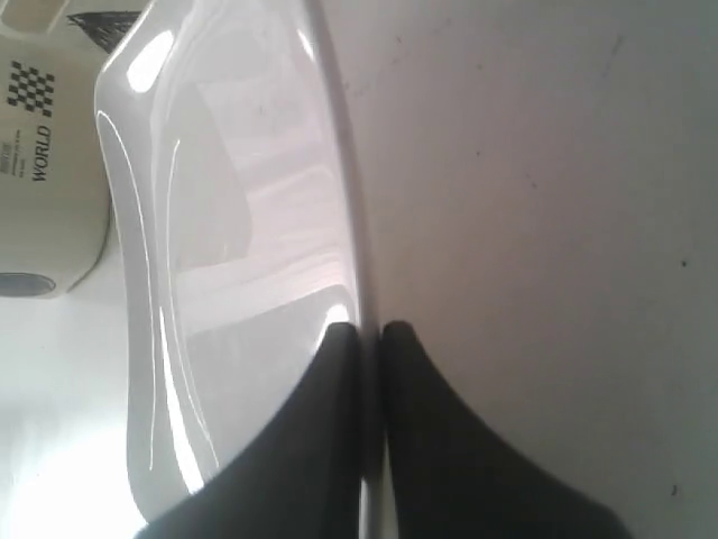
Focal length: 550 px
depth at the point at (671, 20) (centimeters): 17.7
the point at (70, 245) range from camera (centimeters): 43.6
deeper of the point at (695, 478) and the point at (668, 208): point at (668, 208)
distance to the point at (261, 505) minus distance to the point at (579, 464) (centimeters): -9.9
